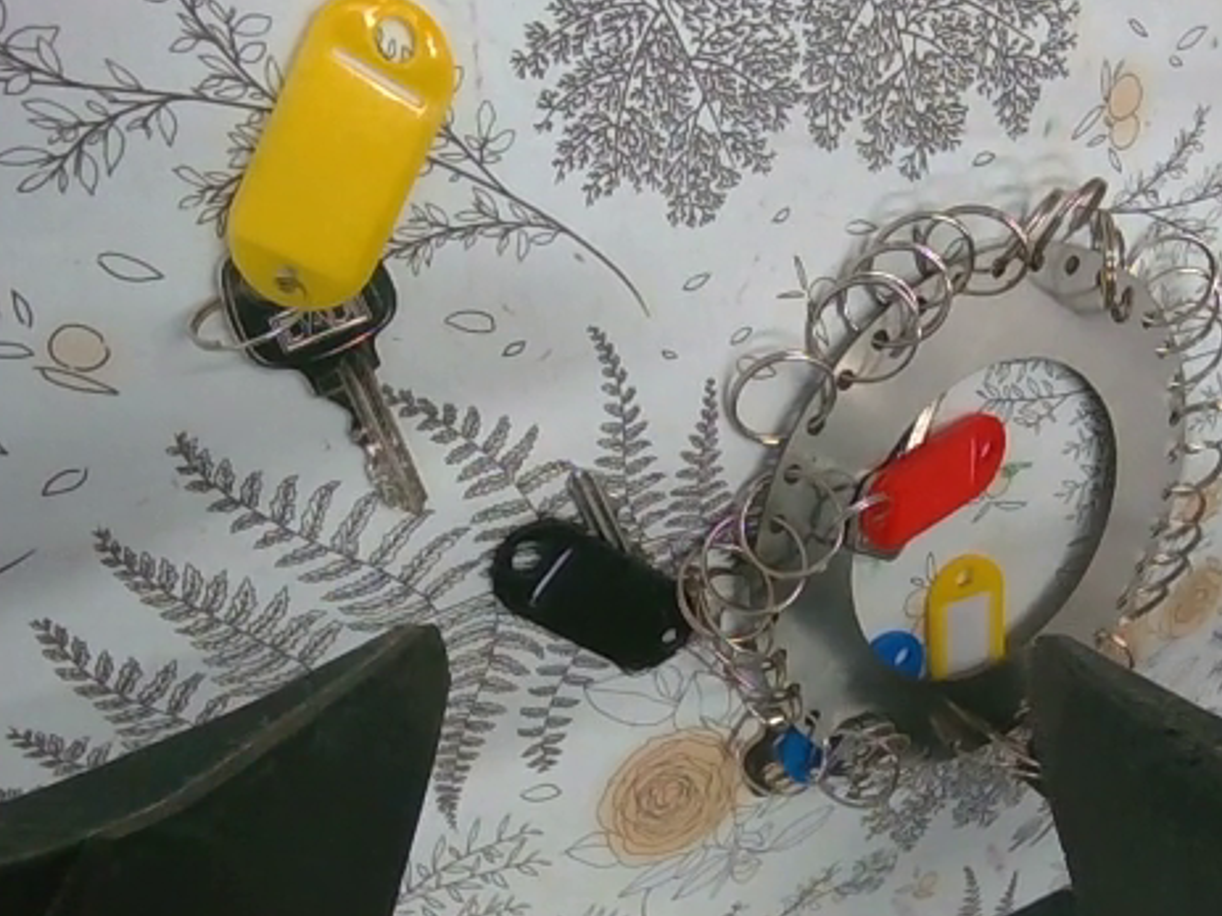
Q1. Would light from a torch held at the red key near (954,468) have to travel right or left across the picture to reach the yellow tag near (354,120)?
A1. left

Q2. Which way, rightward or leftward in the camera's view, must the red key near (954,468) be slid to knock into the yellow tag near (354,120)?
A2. leftward

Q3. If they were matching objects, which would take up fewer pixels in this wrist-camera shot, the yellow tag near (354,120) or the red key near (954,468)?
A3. the red key

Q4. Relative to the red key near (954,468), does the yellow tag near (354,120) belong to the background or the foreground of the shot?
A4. the foreground

